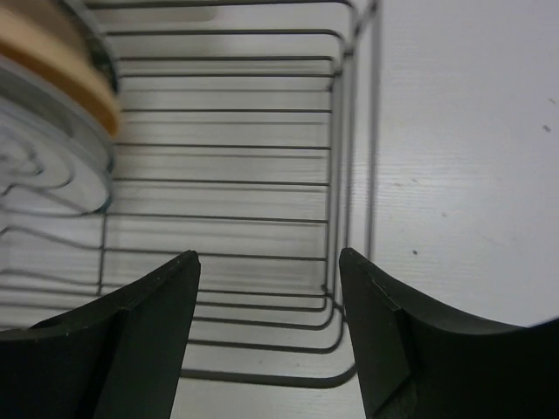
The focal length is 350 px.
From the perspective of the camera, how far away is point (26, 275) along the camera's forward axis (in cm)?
31.9

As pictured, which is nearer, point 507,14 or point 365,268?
point 365,268

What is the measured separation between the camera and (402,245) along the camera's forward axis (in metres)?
0.296

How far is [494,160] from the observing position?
29.4 cm

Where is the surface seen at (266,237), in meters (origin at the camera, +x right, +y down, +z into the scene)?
(-0.016, 0.020, 0.305)

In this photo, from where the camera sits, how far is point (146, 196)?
0.314m

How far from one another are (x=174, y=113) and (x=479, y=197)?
0.277 metres

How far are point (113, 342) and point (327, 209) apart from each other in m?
0.241

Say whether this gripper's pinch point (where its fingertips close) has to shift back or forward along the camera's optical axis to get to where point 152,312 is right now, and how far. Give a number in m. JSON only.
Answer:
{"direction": "back", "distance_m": 0.053}

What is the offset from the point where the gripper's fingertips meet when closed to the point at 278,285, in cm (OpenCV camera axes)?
(-0.1, 4.2, 15.3)

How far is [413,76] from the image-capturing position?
30.4 cm

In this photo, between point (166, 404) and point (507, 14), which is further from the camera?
point (507, 14)

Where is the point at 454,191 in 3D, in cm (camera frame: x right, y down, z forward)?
(14.3, -1.9, 29.5)

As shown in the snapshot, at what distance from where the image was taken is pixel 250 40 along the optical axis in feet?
1.028

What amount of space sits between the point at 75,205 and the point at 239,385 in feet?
0.720

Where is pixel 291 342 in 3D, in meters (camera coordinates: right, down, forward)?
(0.005, 0.109, 0.298)

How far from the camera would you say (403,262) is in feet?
0.968

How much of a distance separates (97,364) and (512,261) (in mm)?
314

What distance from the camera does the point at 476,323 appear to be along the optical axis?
0.231 feet

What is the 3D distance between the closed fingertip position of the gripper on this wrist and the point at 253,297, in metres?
0.164

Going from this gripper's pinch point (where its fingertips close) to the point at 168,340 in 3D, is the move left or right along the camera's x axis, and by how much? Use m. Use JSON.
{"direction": "left", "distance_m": 0.031}

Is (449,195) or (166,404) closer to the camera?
(166,404)

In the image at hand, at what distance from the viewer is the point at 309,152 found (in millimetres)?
306

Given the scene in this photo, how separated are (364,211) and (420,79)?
0.126 meters

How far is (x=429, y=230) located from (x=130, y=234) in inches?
10.32
